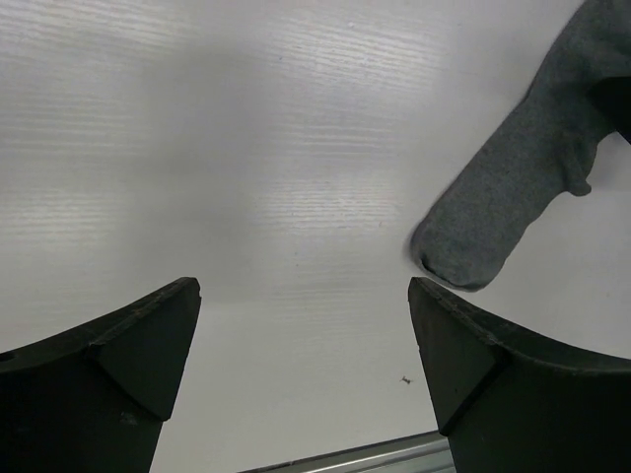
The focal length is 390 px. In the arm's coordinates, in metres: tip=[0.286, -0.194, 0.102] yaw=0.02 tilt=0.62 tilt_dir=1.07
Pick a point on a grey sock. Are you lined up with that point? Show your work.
Grey sock: pixel (539, 155)
Spot straight below the gripper: (258, 219)
Gap right in the image ≈ 0.203 m
Gap up in the image ≈ 0.027 m
Image right, in the arm's axes = (cos(yaw), sin(yaw)) = (cos(0.02), sin(0.02)) = (1.000, 0.020)
Image up, in the arm's axes = (-sin(yaw), cos(yaw)) = (-0.020, 1.000)
Move = gap right × image right + gap up × image up = 0.203 × (1.000, 0.020) + 0.027 × (-0.020, 1.000) = (0.202, 0.031) m
Target = tip + move = (0.286, -0.194) + (0.202, 0.031) = (0.488, -0.163) m
Length of the move = √(0.202² + 0.031²) = 0.204 m
Lined up (within 0.02 m)? 0.204 ≥ 0.02, so no
